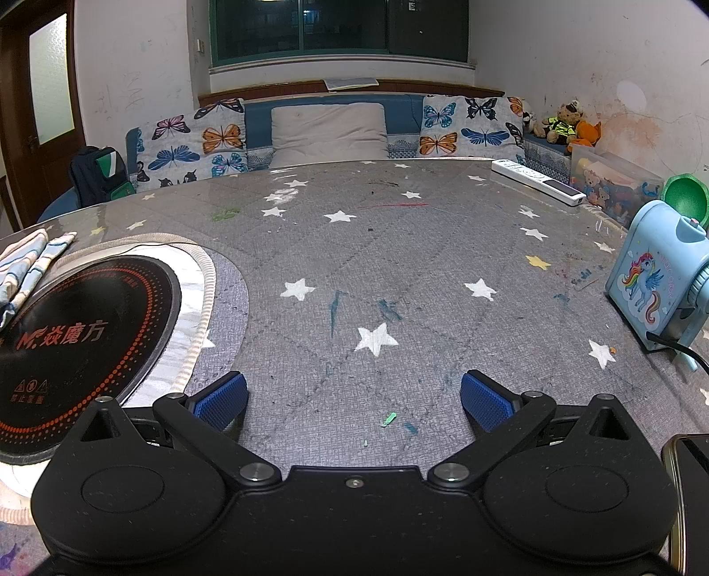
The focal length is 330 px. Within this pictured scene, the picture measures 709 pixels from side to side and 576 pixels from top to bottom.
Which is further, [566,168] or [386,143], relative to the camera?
[386,143]

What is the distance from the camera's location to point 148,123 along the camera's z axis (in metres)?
1.529

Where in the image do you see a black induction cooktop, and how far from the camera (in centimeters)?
(80, 337), 19.2 centimeters

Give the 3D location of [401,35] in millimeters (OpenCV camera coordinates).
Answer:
(368, -2099, 2047)

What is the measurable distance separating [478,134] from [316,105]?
0.891 meters

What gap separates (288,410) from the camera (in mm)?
153

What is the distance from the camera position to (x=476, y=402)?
4.48 inches

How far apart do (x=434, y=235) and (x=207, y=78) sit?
2387mm

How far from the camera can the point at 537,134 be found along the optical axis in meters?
1.547

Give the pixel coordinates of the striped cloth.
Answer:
(27, 266)

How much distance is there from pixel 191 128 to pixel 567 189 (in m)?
1.679

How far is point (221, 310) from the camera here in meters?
0.214

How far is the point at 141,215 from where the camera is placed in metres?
0.370

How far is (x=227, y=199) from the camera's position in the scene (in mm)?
383

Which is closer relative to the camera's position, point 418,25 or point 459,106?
point 459,106

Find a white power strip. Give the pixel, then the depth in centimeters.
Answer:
(539, 182), 41.2 centimeters

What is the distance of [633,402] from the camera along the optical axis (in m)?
0.140

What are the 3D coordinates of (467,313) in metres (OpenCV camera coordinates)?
(0.072, 0.010, 0.209)

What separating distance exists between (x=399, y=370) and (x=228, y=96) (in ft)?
7.001

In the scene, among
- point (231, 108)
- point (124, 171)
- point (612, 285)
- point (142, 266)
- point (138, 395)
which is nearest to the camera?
point (138, 395)

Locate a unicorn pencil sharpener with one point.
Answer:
(656,284)
